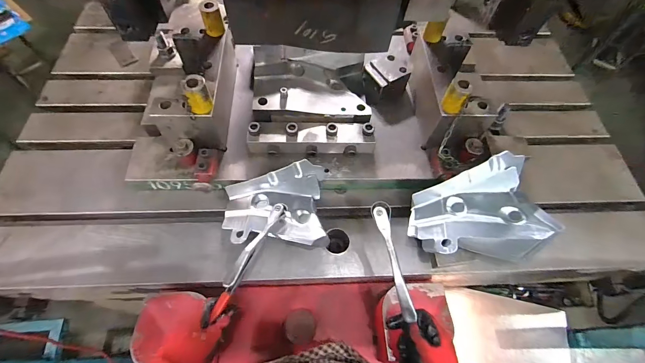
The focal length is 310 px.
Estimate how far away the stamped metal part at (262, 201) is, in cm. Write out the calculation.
Opposite edges: (221, 226), (322, 227)
True size ≈ 19.6 cm
Apparent size = √((322 − 221)² + (227 − 226)²) = 101 px
Depth = focal length × true size ÷ apparent size = 310 × 19.6 ÷ 101 = 60.2 cm
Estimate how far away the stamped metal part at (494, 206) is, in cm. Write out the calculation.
Opposite edges: (407, 234), (520, 179)
True size ≈ 23.3 cm
Apparent size = √((520 − 407)² + (234 − 179)²) = 126 px
Depth = focal length × true size ÷ apparent size = 310 × 23.3 ÷ 126 = 57.3 cm
